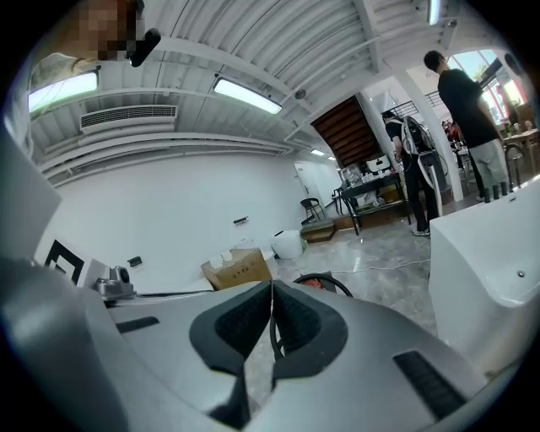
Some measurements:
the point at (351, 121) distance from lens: 2.50 m
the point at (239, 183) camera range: 2.57 m
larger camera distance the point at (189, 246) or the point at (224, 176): The point at (224, 176)
